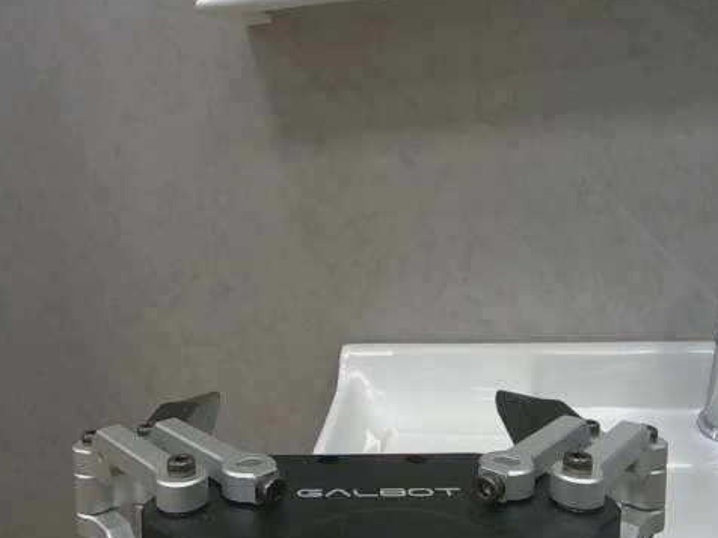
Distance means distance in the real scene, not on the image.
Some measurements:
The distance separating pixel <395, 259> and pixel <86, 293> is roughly 39.6 centimetres.
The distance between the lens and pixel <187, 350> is 73.7 centimetres.
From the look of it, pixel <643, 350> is 63.9 centimetres from the camera.
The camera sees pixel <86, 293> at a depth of 73.2 centimetres.
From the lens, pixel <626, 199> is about 61.0 centimetres away.
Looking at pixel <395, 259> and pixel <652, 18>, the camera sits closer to pixel <652, 18>.
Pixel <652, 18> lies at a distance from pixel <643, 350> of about 33.2 centimetres.
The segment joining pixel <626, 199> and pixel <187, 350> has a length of 53.4 centimetres.
